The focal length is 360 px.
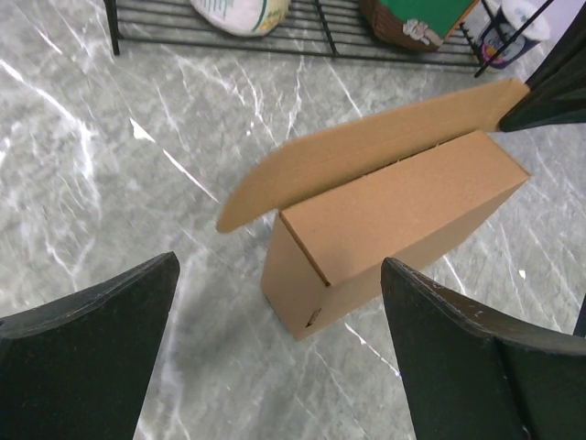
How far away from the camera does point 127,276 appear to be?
115 millimetres

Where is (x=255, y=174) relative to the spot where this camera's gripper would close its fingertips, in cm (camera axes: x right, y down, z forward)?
(-1.0, -3.9, 1.5)

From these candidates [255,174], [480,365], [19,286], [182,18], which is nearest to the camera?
[480,365]

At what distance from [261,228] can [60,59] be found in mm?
217

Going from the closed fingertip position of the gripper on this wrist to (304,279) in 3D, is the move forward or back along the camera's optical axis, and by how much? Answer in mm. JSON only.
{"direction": "forward", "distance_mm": 47}

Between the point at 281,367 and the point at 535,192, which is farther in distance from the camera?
the point at 535,192

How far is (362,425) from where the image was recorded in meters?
0.258

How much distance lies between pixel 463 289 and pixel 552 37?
1.638 feet

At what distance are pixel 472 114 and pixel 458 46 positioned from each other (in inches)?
11.65

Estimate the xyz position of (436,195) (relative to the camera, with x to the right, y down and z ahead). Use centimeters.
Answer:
(8.8, -1.6, 21.7)

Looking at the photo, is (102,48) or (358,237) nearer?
(358,237)

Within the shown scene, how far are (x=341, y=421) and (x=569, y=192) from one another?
0.393 meters

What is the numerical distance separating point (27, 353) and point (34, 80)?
29.5cm

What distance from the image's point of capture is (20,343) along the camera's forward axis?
6.5 centimetres

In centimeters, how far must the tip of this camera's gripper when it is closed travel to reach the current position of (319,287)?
4.4

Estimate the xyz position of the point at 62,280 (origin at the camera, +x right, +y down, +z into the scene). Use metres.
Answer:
(-0.152, 0.038, 0.235)

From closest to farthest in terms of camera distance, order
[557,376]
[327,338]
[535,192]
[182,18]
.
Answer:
[557,376] < [327,338] < [182,18] < [535,192]

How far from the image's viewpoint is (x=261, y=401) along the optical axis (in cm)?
24.4

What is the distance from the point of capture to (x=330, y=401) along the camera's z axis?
0.846 feet

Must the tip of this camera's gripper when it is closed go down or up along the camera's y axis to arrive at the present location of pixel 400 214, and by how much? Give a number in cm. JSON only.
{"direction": "up", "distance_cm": 2.2}

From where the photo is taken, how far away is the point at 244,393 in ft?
0.796

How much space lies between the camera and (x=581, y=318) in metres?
0.362

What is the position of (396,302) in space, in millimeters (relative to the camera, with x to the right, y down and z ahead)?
(38, 29, 130)

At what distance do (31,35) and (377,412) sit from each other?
16.03 inches

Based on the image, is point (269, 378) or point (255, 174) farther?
point (269, 378)

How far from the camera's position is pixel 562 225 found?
0.405 m

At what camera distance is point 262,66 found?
14.01 inches
